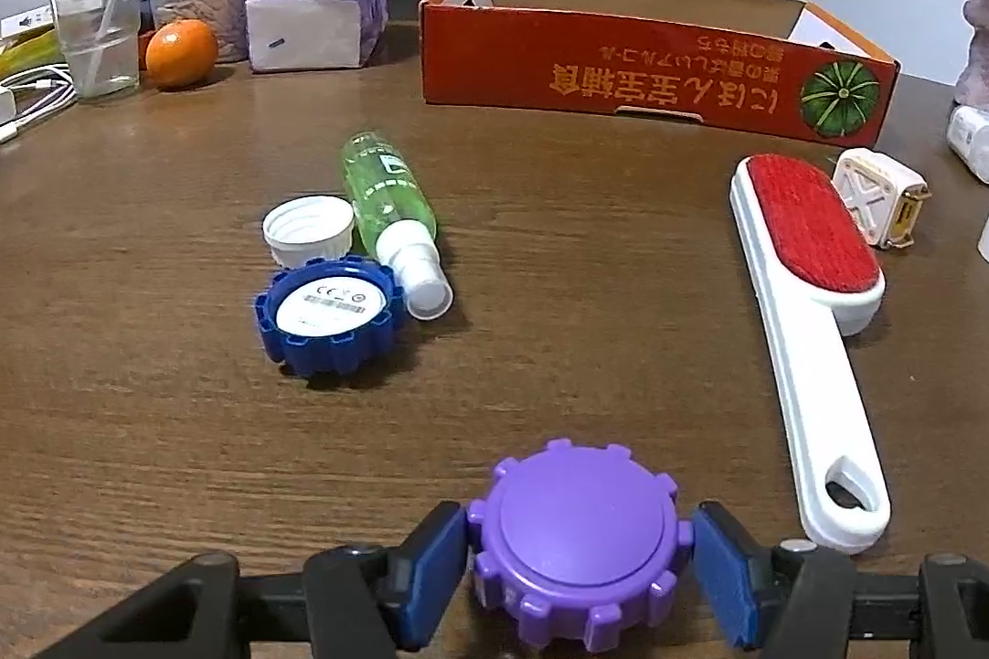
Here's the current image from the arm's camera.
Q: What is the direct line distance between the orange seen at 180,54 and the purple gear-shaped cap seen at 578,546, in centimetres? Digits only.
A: 51.1
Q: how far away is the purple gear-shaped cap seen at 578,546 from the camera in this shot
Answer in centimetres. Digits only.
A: 14.0
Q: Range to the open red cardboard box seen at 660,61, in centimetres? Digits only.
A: 40.8
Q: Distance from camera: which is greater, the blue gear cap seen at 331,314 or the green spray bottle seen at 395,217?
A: green spray bottle
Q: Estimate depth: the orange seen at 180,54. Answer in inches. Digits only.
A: 17.1
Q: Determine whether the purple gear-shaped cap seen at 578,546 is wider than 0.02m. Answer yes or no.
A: Yes
